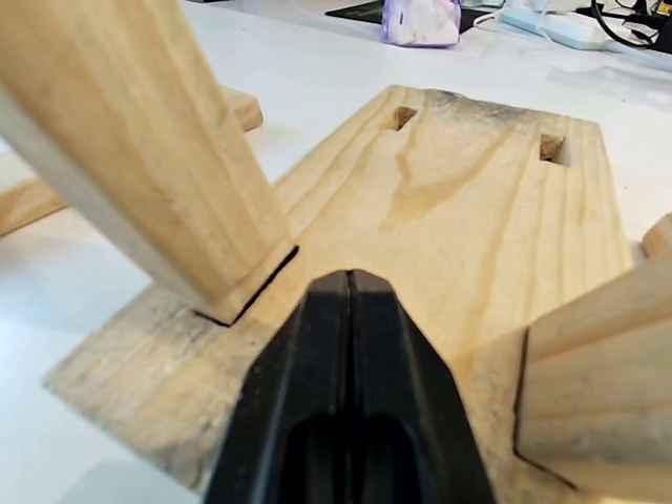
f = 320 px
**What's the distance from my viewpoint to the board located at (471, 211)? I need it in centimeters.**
Along the camera's viewing axis, the board located at (471, 211) is 12.9 centimeters out.

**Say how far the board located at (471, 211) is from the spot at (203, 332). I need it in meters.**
The vector from the board located at (471, 211) to the spot at (203, 332) has a length of 0.108 meters.

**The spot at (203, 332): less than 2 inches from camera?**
Nope.

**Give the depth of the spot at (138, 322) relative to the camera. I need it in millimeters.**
The estimated depth of the spot at (138, 322) from the camera is 90 millimeters.

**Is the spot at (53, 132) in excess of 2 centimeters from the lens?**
Yep.

